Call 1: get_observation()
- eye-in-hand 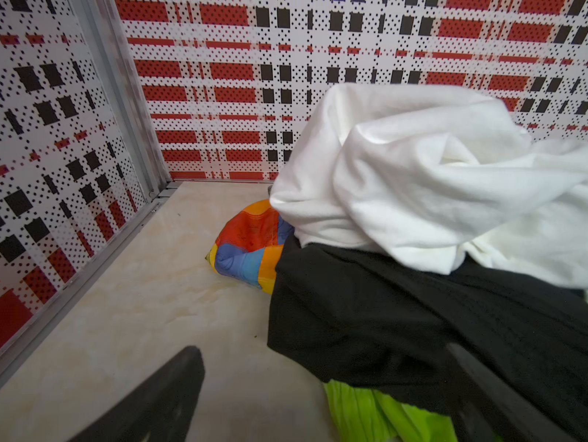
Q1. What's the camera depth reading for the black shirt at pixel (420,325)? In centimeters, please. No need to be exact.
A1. Approximately 12 cm

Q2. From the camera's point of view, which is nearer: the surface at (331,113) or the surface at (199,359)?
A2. The surface at (199,359)

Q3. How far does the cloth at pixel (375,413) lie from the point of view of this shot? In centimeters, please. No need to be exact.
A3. Approximately 16 cm

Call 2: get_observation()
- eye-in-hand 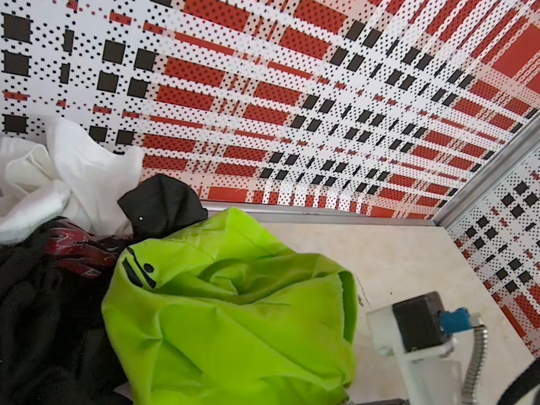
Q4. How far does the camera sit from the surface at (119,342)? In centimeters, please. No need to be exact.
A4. Approximately 24 cm

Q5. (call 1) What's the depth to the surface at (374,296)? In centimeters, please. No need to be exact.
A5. Approximately 14 cm

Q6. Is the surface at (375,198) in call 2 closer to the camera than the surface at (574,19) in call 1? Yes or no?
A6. No

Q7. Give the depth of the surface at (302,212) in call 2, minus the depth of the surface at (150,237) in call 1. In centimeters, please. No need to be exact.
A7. 34 cm

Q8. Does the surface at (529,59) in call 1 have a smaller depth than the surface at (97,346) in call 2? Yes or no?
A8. No

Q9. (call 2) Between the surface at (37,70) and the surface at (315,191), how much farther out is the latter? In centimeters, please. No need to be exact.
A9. Approximately 31 cm

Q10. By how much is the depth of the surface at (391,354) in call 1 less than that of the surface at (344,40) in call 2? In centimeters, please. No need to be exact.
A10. 35 cm

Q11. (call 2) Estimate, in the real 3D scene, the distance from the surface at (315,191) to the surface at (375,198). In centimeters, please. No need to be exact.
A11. Approximately 15 cm

